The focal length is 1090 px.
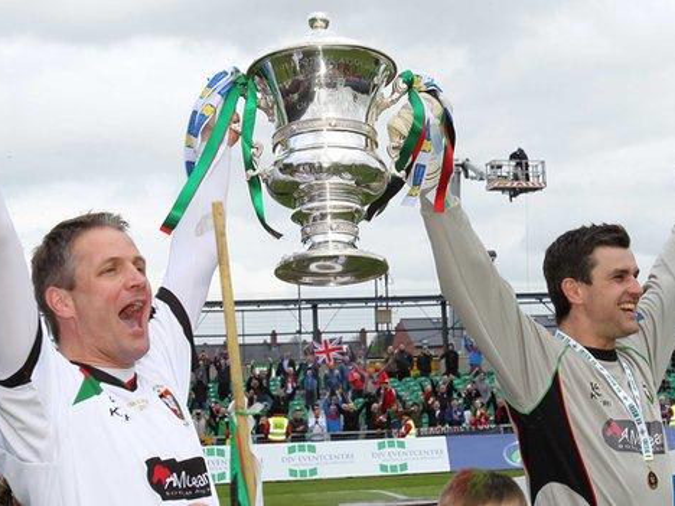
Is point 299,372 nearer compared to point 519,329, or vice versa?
point 519,329

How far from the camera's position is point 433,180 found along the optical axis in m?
3.55

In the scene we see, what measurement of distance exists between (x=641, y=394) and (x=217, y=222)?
183cm

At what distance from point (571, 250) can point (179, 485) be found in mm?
2009

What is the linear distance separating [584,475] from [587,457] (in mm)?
57

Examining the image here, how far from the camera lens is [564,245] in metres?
4.12

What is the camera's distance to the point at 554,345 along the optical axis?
12.3ft

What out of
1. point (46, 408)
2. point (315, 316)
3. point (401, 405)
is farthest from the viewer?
point (315, 316)

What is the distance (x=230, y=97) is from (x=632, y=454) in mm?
1792

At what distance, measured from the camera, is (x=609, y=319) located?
3863 millimetres

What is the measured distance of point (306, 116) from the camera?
12.2 feet

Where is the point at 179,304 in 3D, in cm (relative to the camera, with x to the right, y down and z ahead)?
(-49, 16, 335)

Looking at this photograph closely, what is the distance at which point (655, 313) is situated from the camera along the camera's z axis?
436cm

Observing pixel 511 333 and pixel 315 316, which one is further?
pixel 315 316

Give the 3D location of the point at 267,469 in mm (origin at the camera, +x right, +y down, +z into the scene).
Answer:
(-1278, 3952, 19817)

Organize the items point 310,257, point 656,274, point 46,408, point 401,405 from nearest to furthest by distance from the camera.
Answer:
point 46,408 → point 310,257 → point 656,274 → point 401,405

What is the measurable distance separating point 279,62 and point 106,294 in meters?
1.22

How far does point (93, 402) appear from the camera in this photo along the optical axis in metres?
2.63

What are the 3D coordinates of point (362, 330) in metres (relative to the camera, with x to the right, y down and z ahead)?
(0.70, 2.16, 30.10)

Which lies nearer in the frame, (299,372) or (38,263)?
(38,263)

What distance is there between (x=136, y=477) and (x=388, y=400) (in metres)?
21.3

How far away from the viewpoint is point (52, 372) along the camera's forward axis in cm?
258

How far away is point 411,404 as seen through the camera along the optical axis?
25455 mm
